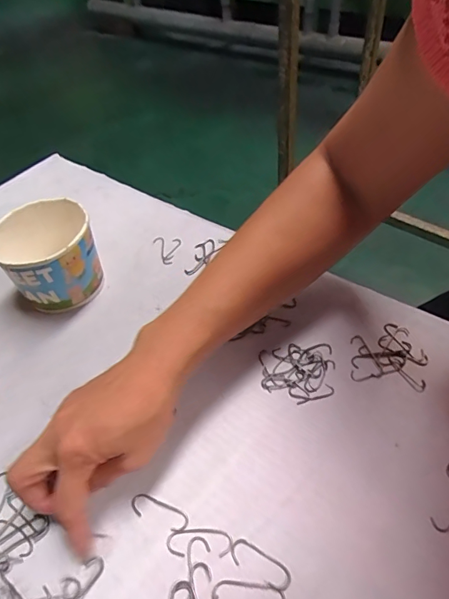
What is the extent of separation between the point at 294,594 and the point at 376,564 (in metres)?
0.055

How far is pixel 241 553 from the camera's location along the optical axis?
0.272 meters

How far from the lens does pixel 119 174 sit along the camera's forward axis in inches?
96.74

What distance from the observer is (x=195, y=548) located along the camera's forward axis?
27.7 cm

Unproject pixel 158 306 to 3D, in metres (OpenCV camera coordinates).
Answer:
(-0.063, 0.008, 0.419)

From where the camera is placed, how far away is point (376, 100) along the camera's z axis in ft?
0.902

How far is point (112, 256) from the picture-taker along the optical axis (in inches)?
18.53

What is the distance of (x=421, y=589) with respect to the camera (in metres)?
0.250

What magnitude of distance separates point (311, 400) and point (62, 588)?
0.214 m

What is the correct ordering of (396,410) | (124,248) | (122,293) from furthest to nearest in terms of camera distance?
(124,248)
(122,293)
(396,410)

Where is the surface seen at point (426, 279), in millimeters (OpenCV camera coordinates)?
(726, -67, 1553)

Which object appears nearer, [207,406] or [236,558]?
[236,558]

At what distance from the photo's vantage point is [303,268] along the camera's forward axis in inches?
12.79

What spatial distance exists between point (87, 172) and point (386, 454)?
19.87 inches

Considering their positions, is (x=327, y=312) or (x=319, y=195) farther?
(x=327, y=312)

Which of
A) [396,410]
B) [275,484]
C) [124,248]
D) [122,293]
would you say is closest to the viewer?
[275,484]

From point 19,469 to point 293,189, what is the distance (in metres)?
0.269

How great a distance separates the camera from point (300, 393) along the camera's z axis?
0.346m

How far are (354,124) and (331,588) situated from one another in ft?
0.967

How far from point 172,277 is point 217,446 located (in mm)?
186

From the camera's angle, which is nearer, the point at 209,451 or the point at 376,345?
the point at 209,451

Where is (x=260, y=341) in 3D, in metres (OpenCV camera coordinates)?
(0.032, 0.038, 0.383)

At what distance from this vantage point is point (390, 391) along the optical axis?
1.116 feet
